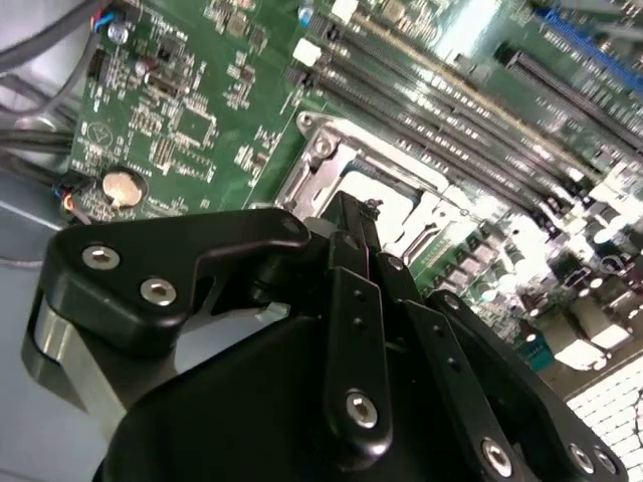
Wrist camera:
**Question:** Is the surface at [124, 115] more than 0.3 m from where the picture was taken?
**Answer:** Nope.

**Question:** dist the surface at [296, 249] to the surface at [124, 115] in metres?
**Answer:** They're about 0.135 m apart.

**Question:** Judging by depth only, is the surface at [354, 233] nearer to the viewer than the surface at [506, 400]?
**Answer:** Nope.

